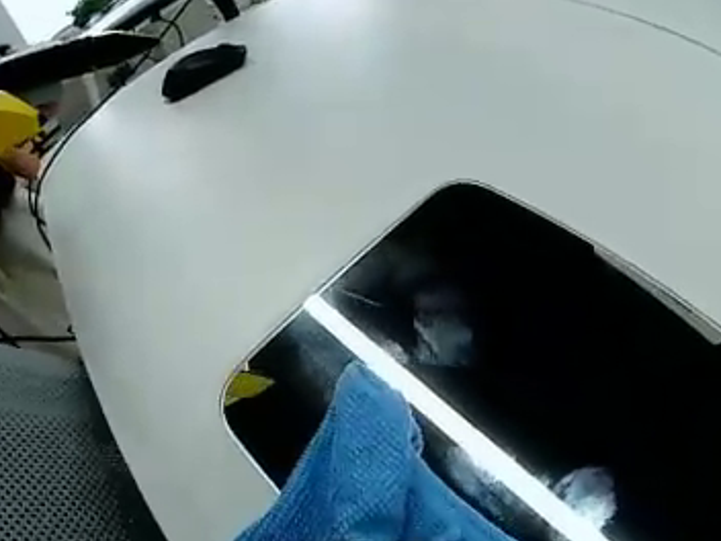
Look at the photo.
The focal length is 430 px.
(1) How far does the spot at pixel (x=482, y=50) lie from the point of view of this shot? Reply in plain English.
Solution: 0.322 m, roughly.
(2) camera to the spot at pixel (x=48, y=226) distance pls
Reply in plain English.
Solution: It's about 0.354 m away.
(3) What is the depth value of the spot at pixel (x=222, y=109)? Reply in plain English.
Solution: About 0.360 m from the camera.
